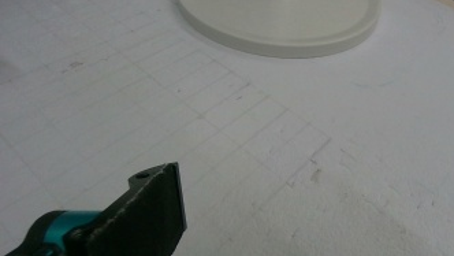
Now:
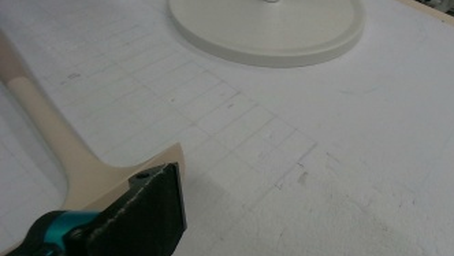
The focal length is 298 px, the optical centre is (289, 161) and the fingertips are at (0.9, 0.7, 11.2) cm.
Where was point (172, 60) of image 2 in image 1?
[179, 49]
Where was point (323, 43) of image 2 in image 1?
[336, 33]
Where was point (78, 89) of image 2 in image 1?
[80, 78]
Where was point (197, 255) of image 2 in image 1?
out of view
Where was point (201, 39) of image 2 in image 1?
[209, 27]
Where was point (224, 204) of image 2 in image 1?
[233, 202]
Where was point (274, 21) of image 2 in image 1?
[284, 9]
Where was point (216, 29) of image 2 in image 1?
[225, 17]
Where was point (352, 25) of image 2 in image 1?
[366, 14]
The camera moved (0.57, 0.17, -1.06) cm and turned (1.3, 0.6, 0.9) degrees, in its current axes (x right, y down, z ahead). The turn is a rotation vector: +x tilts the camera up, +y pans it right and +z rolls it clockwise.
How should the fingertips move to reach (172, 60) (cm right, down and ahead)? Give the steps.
Same point in image 1: (179, 49)
Lens distortion: small
Corrected for the turn = (179, 49) rotated by (-1.3, -0.6, -0.9) degrees = (175, 58)
Shift in x = 175 - 172 = 3 px, too small to triangulate
Estimated depth ≈ 25.4 cm
Right of the camera = (x - centre x) * depth / focal length = (172 - 289) * 25.4 / 298 = -10.0 cm
Down from the camera = (y - centre y) * depth / focal length = (60 - 161) * 25.4 / 298 = -8.6 cm
From the fingertips = (right, down, depth) - fingertips = (-10.0, -8.6, 25.4) - (0.9, 0.7, 11.2) = (-10.9, -9.3, 14.2) cm
If I closed now, would that point be between the fingertips? no
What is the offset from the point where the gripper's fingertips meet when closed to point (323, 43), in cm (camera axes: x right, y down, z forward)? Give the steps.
Same point in image 1: (336, 33)
Lens distortion: small
Corrected for the turn = (336, 33) rotated by (-1.3, -0.6, -0.9) degrees = (330, 40)
Shift in x = 330 - 323 = 7 px, too small to triangulate
Estimated depth ≈ 26.9 cm
Right of the camera = (x - centre x) * depth / focal length = (323 - 289) * 26.9 / 298 = 3.1 cm
Down from the camera = (y - centre y) * depth / focal length = (43 - 161) * 26.9 / 298 = -10.7 cm
From the fingertips = (right, down, depth) - fingertips = (3.1, -10.7, 26.9) - (0.9, 0.7, 11.2) = (2.2, -11.4, 15.7) cm
If I closed now, would that point be between the fingertips? no
